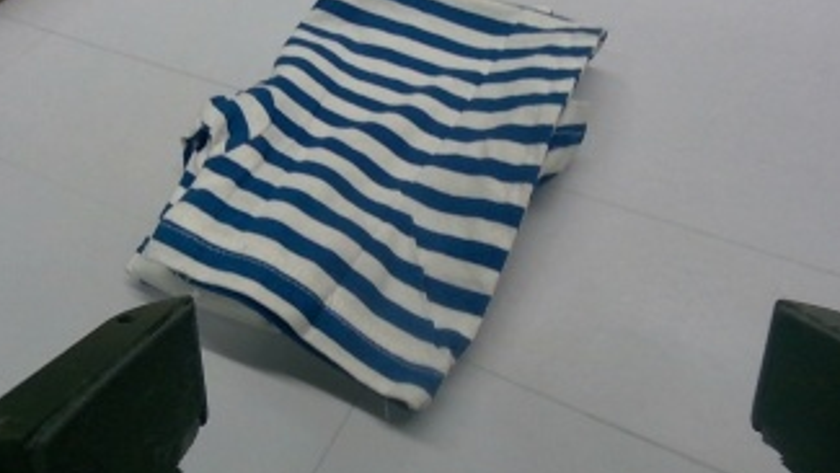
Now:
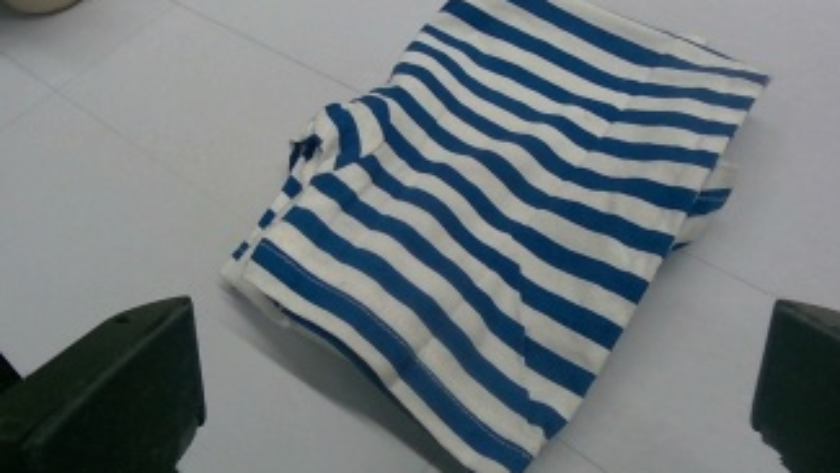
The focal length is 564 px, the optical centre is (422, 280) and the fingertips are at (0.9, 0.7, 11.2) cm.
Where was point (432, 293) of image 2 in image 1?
[333, 247]
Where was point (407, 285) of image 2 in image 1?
[307, 243]
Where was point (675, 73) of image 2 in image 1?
[527, 37]
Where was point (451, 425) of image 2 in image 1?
[365, 360]
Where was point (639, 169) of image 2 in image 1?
[505, 118]
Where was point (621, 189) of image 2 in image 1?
[492, 136]
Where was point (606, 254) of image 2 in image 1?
[485, 192]
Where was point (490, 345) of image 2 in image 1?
[392, 287]
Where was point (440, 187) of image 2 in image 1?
[329, 157]
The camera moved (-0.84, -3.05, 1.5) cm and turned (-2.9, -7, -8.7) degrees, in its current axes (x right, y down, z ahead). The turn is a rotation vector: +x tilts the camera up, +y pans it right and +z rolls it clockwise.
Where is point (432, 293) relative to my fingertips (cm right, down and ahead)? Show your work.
Same point in image 1: (333, 247)
Lens distortion: small
With the camera's turn undone = (333, 247) rotated by (2.9, 7, 8.7) degrees = (410, 211)
Disparity in y = 211 - 293 = -82 px
Pixels from centre = 211 - 280 = -69 px
Depth = (focal length × move down - pixels from centre × move ahead) / disparity = (564 × (-3.05) - (-69) × 1.5) / (-82) = (-1720.2 - (-103.5)) / (-82) = -1616.7 / (-82) = 19.7 cm
Right of the camera = (x - centre x) × depth / focal length = (432 - 422) × 19.7 / 564 = 0.3 cm
Down from the camera = (y - centre y) × depth / focal length = (293 - 280) × 19.7 / 564 = 0.5 cm
From the fingertips = (right, down, depth) - fingertips = (0.3, 0.5, 19.7) - (0.9, 0.7, 11.2) = (-0.6, -0.2, 8.5) cm
Between the fingers? no
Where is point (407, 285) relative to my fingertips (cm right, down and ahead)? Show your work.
Same point in image 1: (307, 243)
Lens distortion: small
With the camera's turn undone = (307, 243) rotated by (2.9, 7, 8.7) degrees = (386, 204)
Disparity in y = 204 - 285 = -81 px
Pixels from centre = 204 - 280 = -76 px
Depth = (focal length × move down - pixels from centre × move ahead) / disparity = (564 × (-3.05) - (-76) × 1.5) / (-81) = (-1720.2 - (-114)) / (-81) = -1606.2 / (-81) = 19.8 cm
Right of the camera = (x - centre x) × depth / focal length = (407 - 422) × 19.8 / 564 = -0.5 cm
Down from the camera = (y - centre y) × depth / focal length = (285 - 280) × 19.8 / 564 = 0.2 cm
From the fingertips = (right, down, depth) - fingertips = (-0.5, 0.2, 19.8) - (0.9, 0.7, 11.2) = (-1.4, -0.5, 8.6) cm
Between the fingers? no
